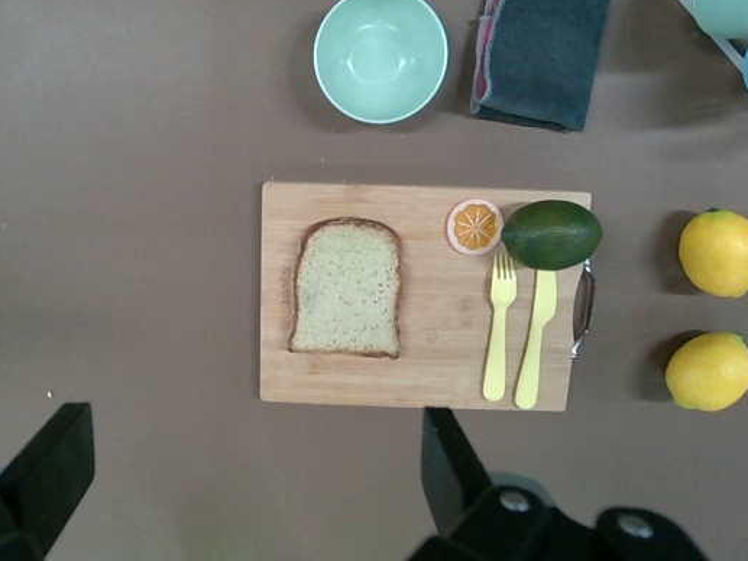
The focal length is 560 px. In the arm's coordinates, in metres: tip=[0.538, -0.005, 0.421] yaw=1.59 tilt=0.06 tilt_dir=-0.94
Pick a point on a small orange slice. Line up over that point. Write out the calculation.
Small orange slice: pixel (475, 221)
Going straight down, the gripper lands at: (304, 214)
Error right in the picture ≈ 0.171 m
Error up in the picture ≈ -0.006 m
Picture right, in the arm's axes = (cos(yaw), sin(yaw)) = (cos(1.59), sin(1.59)) = (-0.019, 1.000)
Picture up, in the arm's axes = (-sin(yaw), cos(yaw)) = (-1.000, -0.019)
Move = error right * picture right + error up * picture up = 0.171 * (-0.019, 1.000) + (-0.006) * (-1.000, -0.019) = (0.003, 0.171) m
Target = tip + move = (0.538, -0.005) + (0.003, 0.171) = (0.541, 0.166) m
Distance to move = sqrt(0.003^2 + 0.171^2) = 0.171 m
Lined up before moving (within 0.02 m)? 0.171 >= 0.02, so no
